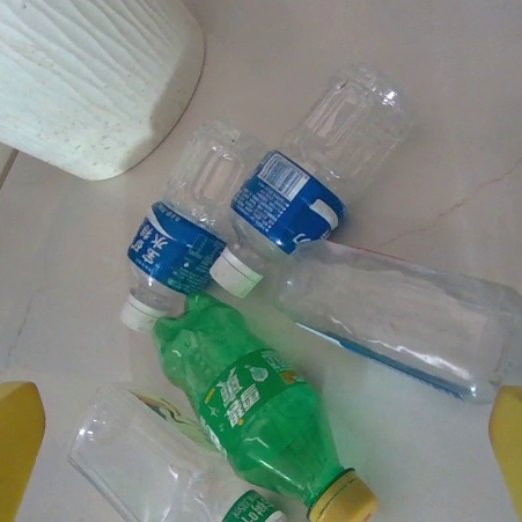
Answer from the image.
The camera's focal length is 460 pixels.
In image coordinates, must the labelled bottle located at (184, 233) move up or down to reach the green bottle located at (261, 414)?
down
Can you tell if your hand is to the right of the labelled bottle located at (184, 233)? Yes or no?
Yes.
